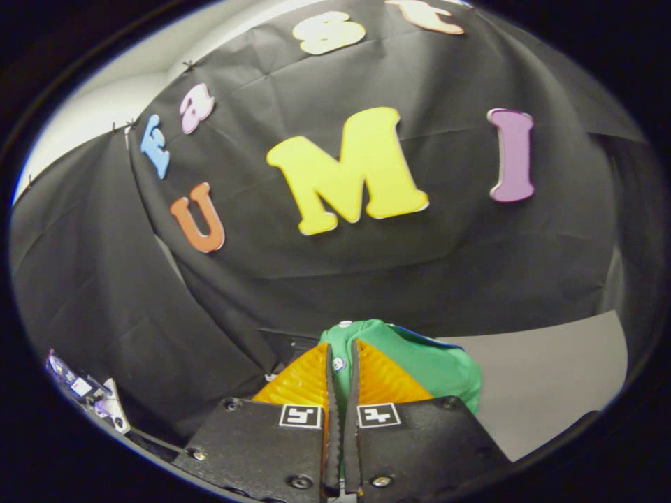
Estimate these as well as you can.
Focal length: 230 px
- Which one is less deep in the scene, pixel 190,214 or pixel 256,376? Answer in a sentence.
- Between pixel 190,214 and pixel 256,376, the one closer to the camera is pixel 190,214.
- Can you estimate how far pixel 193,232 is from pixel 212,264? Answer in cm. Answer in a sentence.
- The distance separating pixel 212,264 and pixel 193,232 is roughly 18.8 centimeters.
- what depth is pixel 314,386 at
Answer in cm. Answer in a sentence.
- Measured from the camera, pixel 314,386 is 8.6 centimeters away.
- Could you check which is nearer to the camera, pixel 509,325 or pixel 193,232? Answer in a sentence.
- When pixel 509,325 and pixel 193,232 are compared by distance to the camera, the closer is pixel 509,325.
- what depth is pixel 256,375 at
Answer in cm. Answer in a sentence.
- Pixel 256,375 lies at roughly 117.0 centimeters from the camera.
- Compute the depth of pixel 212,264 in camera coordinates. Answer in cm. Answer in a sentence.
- In camera coordinates, pixel 212,264 has a depth of 91.9 centimeters.
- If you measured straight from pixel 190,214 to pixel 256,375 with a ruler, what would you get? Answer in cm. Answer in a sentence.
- A string stretched from pixel 190,214 to pixel 256,375 would measure 115.5 centimeters.
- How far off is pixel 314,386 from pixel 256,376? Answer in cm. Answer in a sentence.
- The 3D distance between pixel 256,376 and pixel 314,386 comes to 146.8 centimeters.
